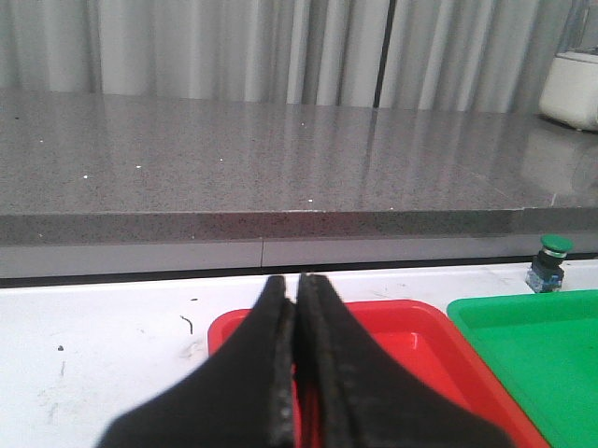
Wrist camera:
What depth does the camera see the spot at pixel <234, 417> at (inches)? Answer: About 2.4 in.
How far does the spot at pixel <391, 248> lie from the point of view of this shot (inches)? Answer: 25.9 in.
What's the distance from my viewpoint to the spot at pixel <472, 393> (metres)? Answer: Somewhere near 0.437 m.
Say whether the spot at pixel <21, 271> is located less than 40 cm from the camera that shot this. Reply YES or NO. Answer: NO.
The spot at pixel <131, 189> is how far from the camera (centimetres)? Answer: It's 60.7 cm away.
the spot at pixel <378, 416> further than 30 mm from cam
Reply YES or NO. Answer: YES.
